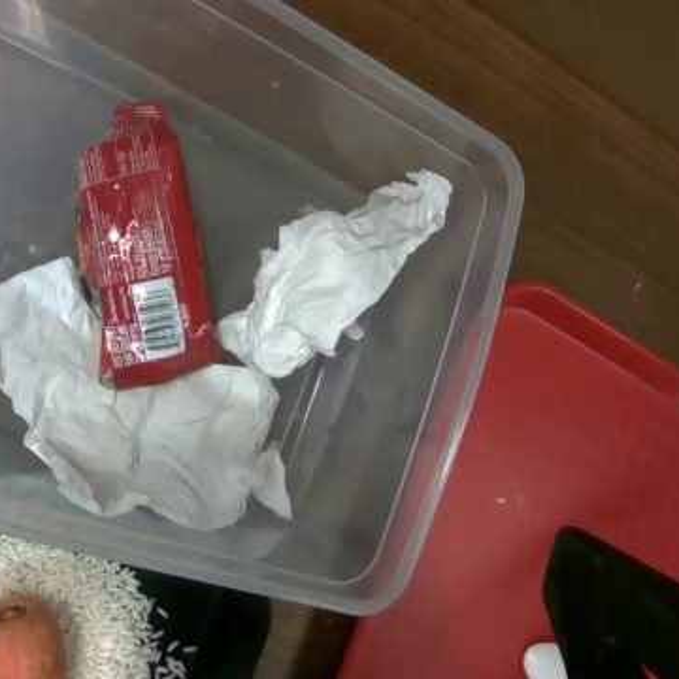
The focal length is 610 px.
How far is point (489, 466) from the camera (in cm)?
35.8
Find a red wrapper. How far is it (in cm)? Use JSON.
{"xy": [136, 234], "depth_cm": 24.9}
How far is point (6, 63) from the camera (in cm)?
26.5
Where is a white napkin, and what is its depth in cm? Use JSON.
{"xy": [153, 446], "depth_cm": 26.0}
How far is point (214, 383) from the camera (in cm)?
27.1
